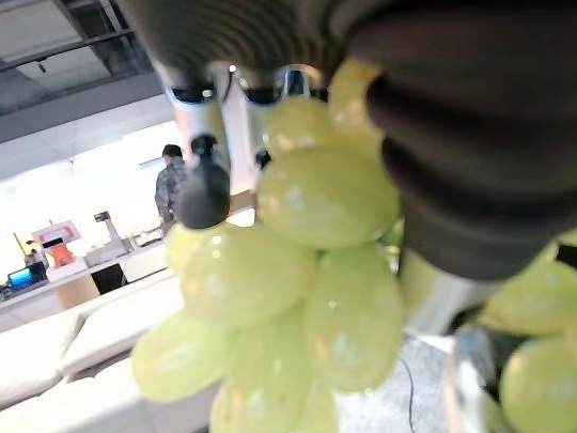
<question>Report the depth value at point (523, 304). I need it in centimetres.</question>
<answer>9.1 cm</answer>
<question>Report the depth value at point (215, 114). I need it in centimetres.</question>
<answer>10.9 cm</answer>
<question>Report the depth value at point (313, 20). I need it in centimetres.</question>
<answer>6.6 cm</answer>
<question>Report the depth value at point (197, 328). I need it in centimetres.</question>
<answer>9.3 cm</answer>
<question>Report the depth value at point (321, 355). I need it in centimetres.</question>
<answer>7.8 cm</answer>
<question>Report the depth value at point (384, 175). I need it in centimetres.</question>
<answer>8.5 cm</answer>
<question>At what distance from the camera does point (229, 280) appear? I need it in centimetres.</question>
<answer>8.1 cm</answer>
